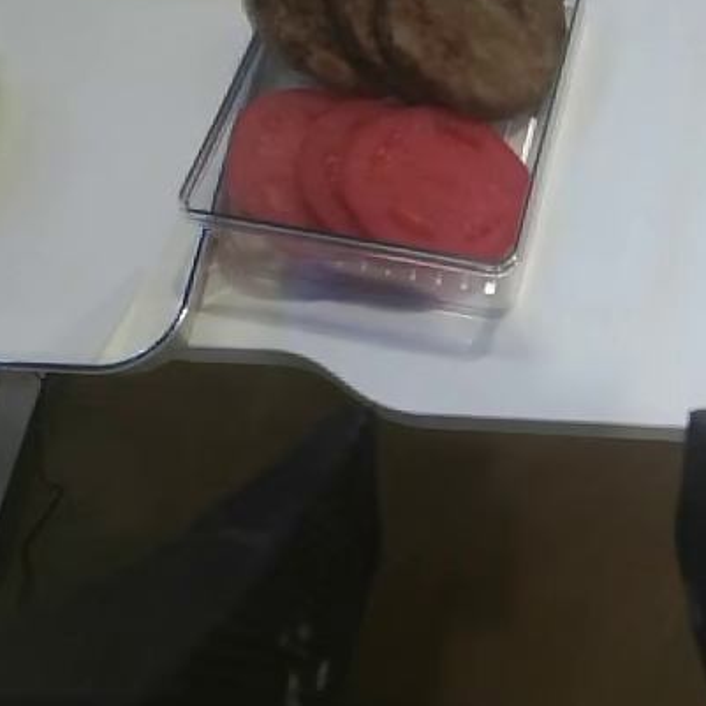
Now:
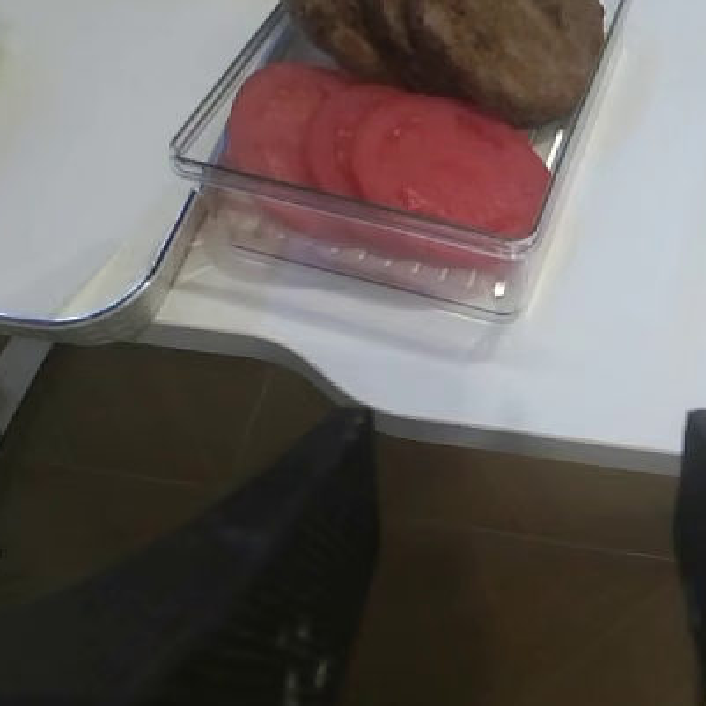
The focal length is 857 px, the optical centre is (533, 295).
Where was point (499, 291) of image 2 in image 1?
[490, 290]
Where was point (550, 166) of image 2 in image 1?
[526, 161]
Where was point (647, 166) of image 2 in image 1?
[615, 146]
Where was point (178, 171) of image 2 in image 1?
[188, 218]
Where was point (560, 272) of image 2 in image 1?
[543, 262]
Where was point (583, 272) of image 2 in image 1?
[564, 260]
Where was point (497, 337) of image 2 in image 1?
[492, 331]
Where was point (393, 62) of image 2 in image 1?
[369, 76]
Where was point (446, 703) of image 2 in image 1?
[486, 584]
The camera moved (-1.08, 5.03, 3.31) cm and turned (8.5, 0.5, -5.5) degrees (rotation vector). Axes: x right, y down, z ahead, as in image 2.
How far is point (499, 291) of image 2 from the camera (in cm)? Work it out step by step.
Match in image 1: (490, 290)
Lens distortion: small
Without the rotation = (490, 290) rotated by (-8.5, -0.5, 5.5) degrees = (477, 413)
Disparity in y = 413 - 291 = 122 px
Pixels from centre = 413 - 295 = 118 px
Depth = (focal length * move down - pixels from centre * move ahead) / disparity = (857 * 5.03 - 118 * 3.31) / 122 = (4310.71 - 390.58) / 122 = 3920.13 / 122 = 32.1 cm
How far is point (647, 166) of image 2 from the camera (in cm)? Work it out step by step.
Match in image 1: (615, 146)
Lens distortion: small
Without the rotation = (615, 146) rotated by (-8.5, -0.5, 5.5) degrees = (614, 283)
Disparity in y = 283 - 166 = 117 px
Pixels from centre = 283 - 295 = -12 px
Depth = (focal length * move down - pixels from centre * move ahead) / disparity = (857 * 5.03 - (-12) * 3.31) / 117 = (4310.71 - (-39.72)) / 117 = 4350.43 / 117 = 37.2 cm
